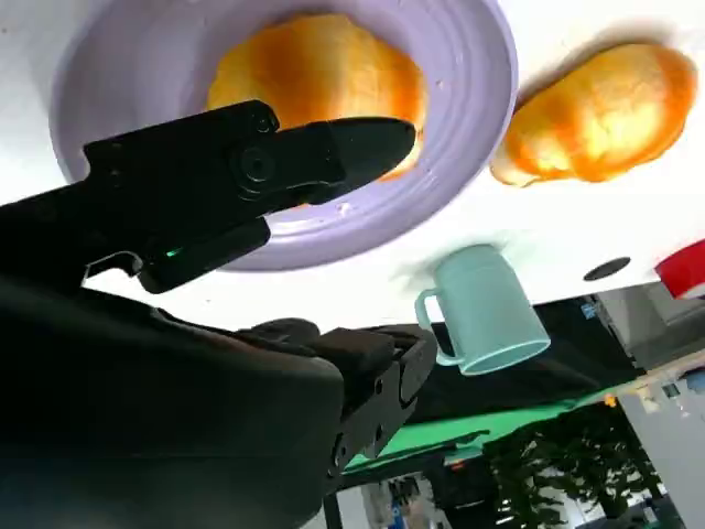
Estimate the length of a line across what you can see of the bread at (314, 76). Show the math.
Physical size ≈ 7.7 cm
Edge pixels: (237, 46), (425, 121)
Apparent size = √((425 - 237)² + (121 - 46)²) = 202 px
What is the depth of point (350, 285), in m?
0.385
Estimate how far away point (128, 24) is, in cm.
14.2
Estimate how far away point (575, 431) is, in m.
3.776
